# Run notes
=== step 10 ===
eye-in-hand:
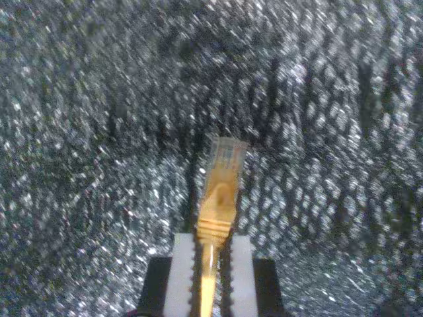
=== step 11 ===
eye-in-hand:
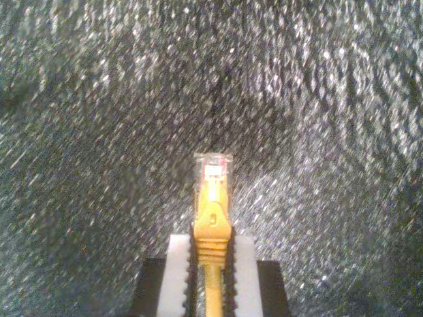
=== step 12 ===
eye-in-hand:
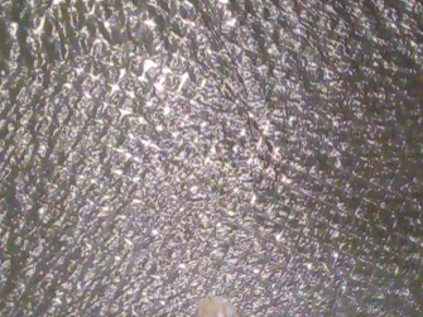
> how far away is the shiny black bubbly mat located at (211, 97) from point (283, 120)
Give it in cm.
The actual distance between point (283, 120) and the shiny black bubbly mat located at (211, 97) is close to 3.6 centimeters.
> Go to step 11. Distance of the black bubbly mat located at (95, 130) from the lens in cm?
Looking through the camera, the black bubbly mat located at (95, 130) is about 30.7 centimeters away.
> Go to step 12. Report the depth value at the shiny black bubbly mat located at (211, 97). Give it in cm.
The picture puts the shiny black bubbly mat located at (211, 97) at a depth of 36.6 centimeters.
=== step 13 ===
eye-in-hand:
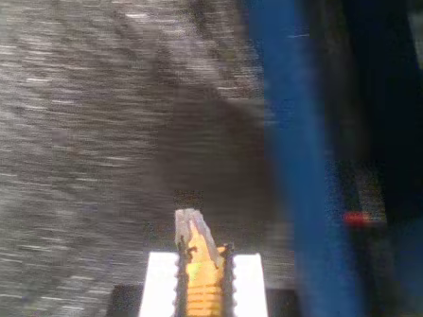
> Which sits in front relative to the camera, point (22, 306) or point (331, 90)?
Looking at point (22, 306) and point (331, 90), what sits nearer the lens is point (22, 306).
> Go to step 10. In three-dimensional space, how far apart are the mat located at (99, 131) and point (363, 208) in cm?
The mat located at (99, 131) and point (363, 208) are 15.7 centimeters apart.
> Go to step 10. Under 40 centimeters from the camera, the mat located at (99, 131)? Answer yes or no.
yes
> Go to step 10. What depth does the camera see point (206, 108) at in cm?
Along the camera's viewing axis, point (206, 108) is 20.5 centimeters out.
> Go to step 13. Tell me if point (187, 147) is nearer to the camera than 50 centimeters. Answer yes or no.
yes
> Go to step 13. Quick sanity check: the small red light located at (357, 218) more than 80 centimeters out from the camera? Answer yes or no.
no
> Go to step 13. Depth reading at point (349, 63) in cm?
The camera's distance to point (349, 63) comes out to 47.2 centimeters.
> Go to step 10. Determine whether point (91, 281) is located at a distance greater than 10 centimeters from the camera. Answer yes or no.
yes
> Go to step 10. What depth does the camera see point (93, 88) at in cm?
The distance between the lens and point (93, 88) is 19.5 centimeters.
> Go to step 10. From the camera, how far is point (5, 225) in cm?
Point (5, 225) appears at a camera distance of 21.5 centimeters.
